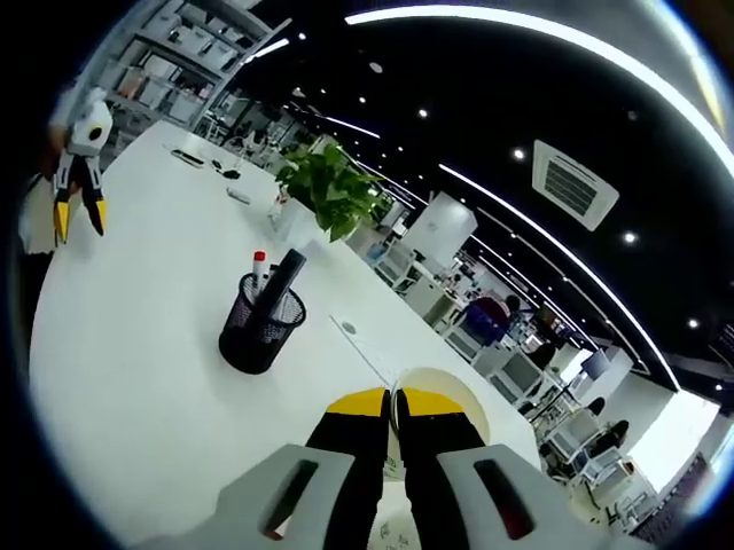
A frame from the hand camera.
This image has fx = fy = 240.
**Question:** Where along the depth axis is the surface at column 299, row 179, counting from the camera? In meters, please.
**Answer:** 0.631

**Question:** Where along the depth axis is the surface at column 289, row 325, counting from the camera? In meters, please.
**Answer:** 0.242

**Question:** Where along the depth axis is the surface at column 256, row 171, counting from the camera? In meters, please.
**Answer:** 1.307

